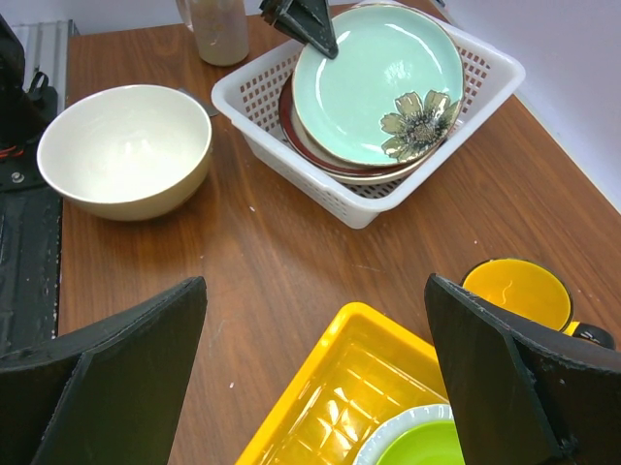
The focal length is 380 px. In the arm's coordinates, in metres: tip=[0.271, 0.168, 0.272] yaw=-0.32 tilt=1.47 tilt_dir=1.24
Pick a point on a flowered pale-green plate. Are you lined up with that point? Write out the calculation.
Flowered pale-green plate: pixel (378, 106)
Spot straight below the gripper: (303, 393)
Error right in the picture ≈ 0.082 m
Error up in the picture ≈ 0.316 m
Picture right, in the arm's axes = (cos(yaw), sin(yaw)) = (cos(-0.32), sin(-0.32)) = (0.949, -0.315)
Picture up, in the arm's axes = (-sin(yaw), cos(yaw)) = (0.315, 0.949)
Move = error right × picture right + error up × picture up = 0.082 × (0.949, -0.315) + 0.316 × (0.315, 0.949) = (0.177, 0.274) m
Goal = tip + move = (0.271, 0.168) + (0.177, 0.274) = (0.448, 0.442) m
Length of the move = √(0.177² + 0.274²) = 0.326 m
Lined up (within 0.02 m)? 0.326 ≥ 0.02, so no
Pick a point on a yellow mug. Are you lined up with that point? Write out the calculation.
Yellow mug: pixel (516, 285)
Spot straight below the gripper: (303, 393)
Error right in the picture ≈ 0.195 m
Error up in the picture ≈ 0.091 m
Picture right, in the arm's axes = (cos(yaw), sin(yaw)) = (cos(-0.32), sin(-0.32)) = (0.949, -0.315)
Picture up, in the arm's axes = (-sin(yaw), cos(yaw)) = (0.315, 0.949)
Move = error right × picture right + error up × picture up = 0.195 × (0.949, -0.315) + 0.091 × (0.315, 0.949) = (0.214, 0.025) m
Goal = tip + move = (0.271, 0.168) + (0.214, 0.025) = (0.485, 0.193) m
Length of the move = √(0.214² + 0.025²) = 0.215 m
Lined up (within 0.02 m)? 0.215 ≥ 0.02, so no
